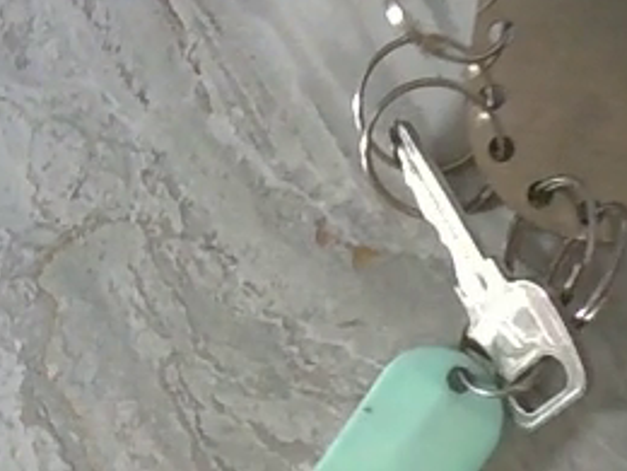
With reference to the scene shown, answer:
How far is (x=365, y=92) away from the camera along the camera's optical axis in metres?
0.161

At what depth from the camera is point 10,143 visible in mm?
178

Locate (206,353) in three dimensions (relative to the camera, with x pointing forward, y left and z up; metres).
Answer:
(0.165, 0.018, -0.020)

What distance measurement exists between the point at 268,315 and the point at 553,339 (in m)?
0.049

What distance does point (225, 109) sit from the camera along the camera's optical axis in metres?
0.167

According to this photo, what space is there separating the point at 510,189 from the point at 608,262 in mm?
20

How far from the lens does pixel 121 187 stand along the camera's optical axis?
17.1cm

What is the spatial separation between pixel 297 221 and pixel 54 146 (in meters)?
0.046

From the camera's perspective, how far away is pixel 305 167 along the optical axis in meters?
0.163

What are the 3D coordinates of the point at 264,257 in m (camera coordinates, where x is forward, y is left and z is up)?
(0.163, 0.008, -0.004)

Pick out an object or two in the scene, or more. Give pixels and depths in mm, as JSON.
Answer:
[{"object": "key", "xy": [461, 259], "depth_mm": 150}]

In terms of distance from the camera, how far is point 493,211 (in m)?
0.153

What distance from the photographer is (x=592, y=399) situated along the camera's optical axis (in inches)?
5.76

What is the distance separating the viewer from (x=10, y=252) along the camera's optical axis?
0.578 ft

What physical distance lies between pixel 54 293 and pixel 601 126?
3.88 inches
